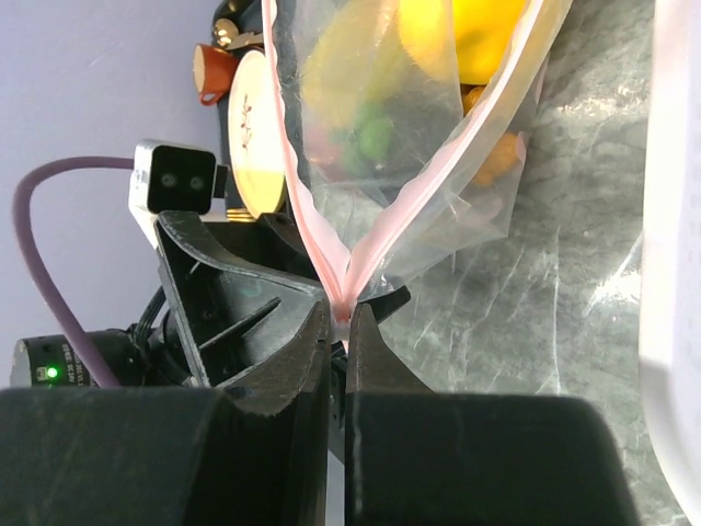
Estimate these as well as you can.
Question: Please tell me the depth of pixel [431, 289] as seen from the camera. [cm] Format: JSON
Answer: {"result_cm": 32.7}

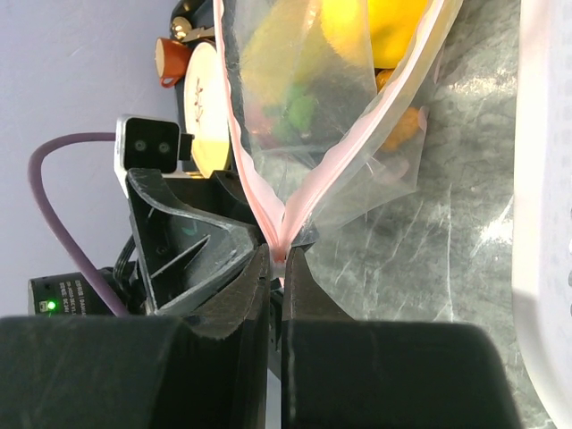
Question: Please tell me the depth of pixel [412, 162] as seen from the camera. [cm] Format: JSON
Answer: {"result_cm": 25.0}

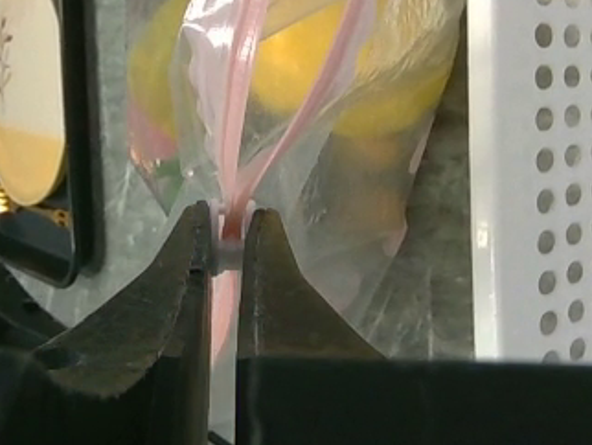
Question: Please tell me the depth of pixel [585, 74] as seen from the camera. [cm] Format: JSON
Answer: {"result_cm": 21.1}

